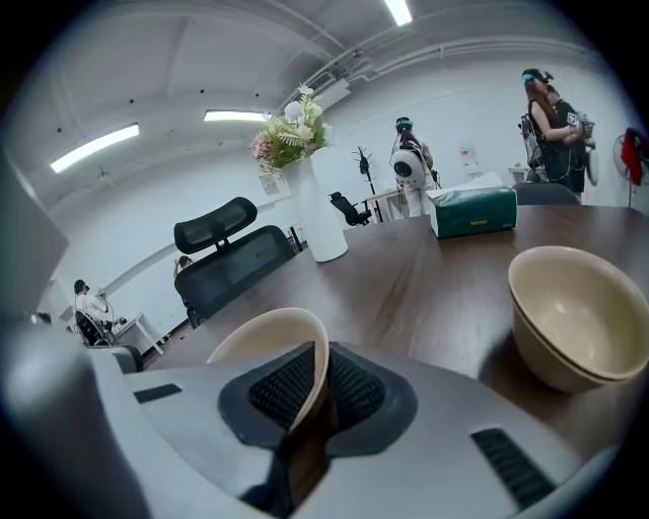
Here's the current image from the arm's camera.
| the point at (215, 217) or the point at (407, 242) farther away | the point at (215, 217) |
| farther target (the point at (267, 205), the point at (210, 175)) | the point at (267, 205) |
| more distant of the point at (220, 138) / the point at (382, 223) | the point at (220, 138) |
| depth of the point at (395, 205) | 2.6 meters |
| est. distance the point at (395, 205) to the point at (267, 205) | 2.8 meters |
